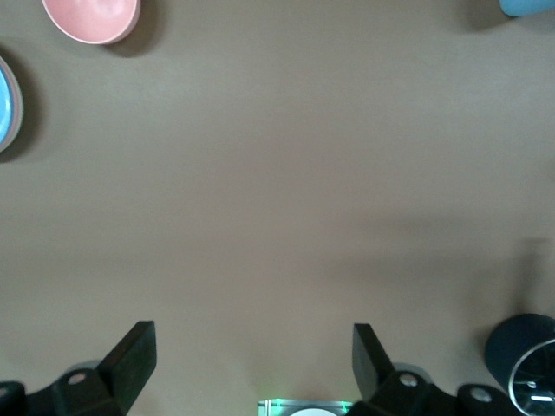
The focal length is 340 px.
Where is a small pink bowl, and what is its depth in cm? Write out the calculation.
Position in the image: (95, 22)
Edges: (54, 22), (136, 22)
Span in pixels = 136 − 54 = 82 px
Real span ≈ 11.7 cm
Depth = focal length × real span / span in pixels = 340 × 11.7 / 82 = 48.5 cm
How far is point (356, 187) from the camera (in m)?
0.569
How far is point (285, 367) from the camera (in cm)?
65.2
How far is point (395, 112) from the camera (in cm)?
54.1
